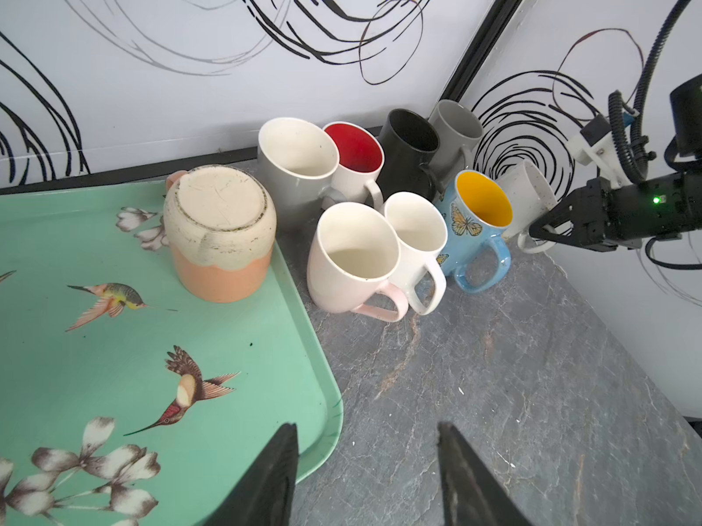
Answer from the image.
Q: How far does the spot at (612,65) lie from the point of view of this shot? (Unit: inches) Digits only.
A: 16.8
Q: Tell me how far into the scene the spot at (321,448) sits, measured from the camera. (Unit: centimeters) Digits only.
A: 25.9
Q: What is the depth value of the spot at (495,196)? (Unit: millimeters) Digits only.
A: 368
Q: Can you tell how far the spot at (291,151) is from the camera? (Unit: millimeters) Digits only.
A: 333
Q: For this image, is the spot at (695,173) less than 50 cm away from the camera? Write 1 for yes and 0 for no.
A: 1
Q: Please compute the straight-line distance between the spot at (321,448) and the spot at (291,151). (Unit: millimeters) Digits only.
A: 281
